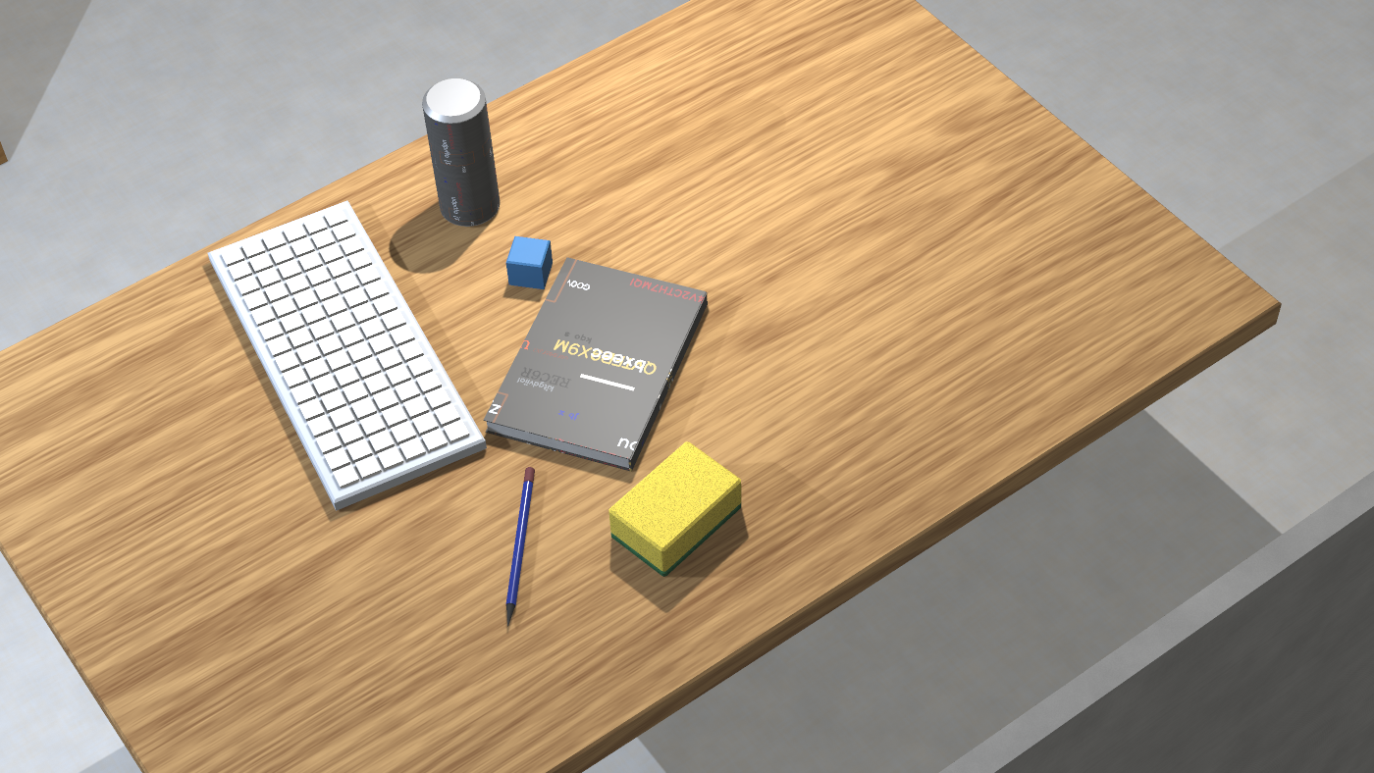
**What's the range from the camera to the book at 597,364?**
1.79 m

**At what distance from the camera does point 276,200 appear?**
2.90 m

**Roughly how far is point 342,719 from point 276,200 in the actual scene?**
1.42 m

